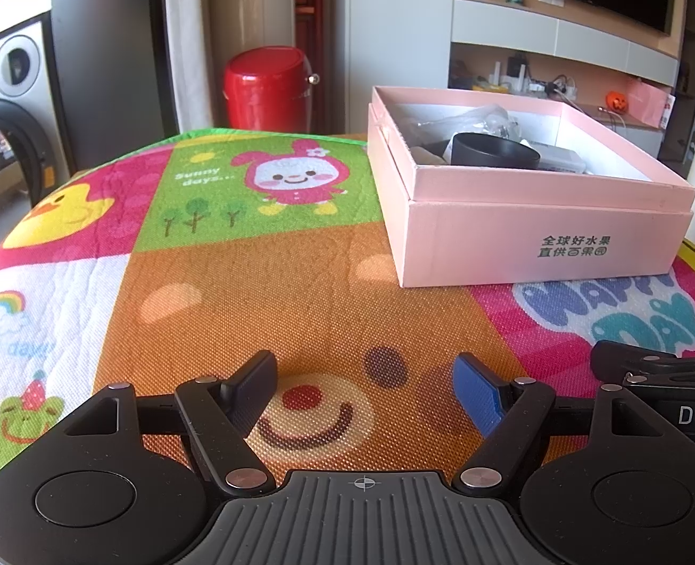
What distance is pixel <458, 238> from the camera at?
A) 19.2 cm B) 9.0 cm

A)

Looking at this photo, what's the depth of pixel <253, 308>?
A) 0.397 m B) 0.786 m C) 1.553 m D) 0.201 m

D)

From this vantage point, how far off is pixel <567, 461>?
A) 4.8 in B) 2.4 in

B)

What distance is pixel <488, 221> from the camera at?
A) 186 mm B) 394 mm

A)

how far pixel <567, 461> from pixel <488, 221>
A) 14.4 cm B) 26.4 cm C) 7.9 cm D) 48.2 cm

A)

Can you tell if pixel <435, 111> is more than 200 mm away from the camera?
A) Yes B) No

A)

